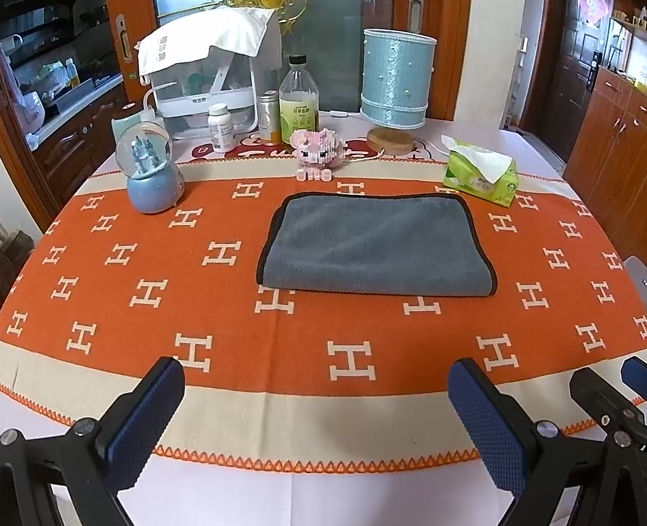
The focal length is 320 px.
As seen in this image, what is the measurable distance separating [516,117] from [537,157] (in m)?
2.771

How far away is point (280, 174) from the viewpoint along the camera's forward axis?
0.547m

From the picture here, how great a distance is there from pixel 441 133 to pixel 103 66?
6.962ft

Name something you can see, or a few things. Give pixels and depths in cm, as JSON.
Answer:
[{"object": "pink toy pig", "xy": [317, 149], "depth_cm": 49.6}, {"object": "blue lamp", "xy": [396, 77], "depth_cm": 47.7}, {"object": "snow globe", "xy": [153, 175], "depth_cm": 43.7}, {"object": "green tissue pack", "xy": [480, 175], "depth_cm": 47.1}, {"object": "covered white appliance", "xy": [207, 73], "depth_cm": 56.9}, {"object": "grey towel", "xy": [378, 243], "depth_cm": 40.6}]

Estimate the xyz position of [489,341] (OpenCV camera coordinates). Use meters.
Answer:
(0.195, 0.091, 0.325)

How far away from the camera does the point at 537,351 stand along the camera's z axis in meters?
0.312

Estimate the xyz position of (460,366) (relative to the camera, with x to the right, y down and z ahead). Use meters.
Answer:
(0.052, 0.038, 0.106)

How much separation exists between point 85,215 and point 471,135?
2.980 feet

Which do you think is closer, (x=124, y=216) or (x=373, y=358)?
(x=373, y=358)

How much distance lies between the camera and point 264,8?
1.877 feet

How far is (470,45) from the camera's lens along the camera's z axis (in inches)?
23.71

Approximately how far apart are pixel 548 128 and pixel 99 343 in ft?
11.978

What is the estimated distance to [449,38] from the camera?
0.597 metres

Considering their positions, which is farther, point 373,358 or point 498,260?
point 498,260

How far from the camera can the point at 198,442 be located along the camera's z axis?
250mm

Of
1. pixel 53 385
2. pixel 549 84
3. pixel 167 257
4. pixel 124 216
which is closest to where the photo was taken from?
pixel 53 385

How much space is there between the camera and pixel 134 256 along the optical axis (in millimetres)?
413

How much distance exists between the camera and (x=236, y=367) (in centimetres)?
30.7
